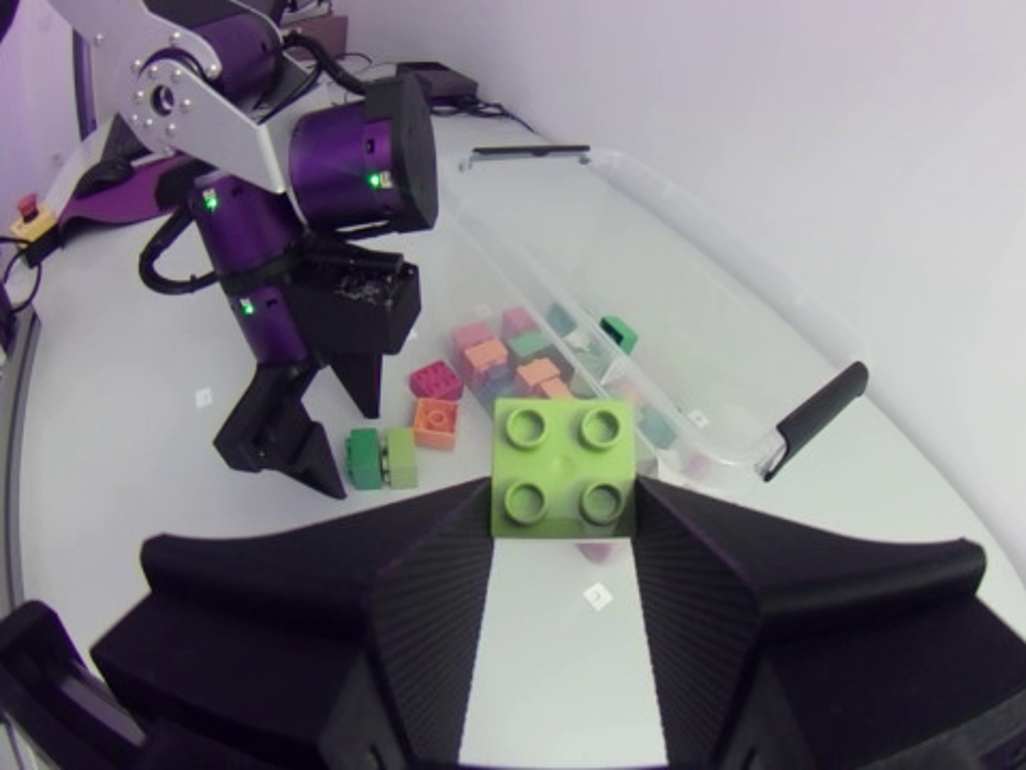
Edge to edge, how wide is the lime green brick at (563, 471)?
3.1 cm
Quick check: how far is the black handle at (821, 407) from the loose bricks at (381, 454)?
28.3 cm
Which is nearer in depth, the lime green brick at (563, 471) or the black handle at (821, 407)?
the lime green brick
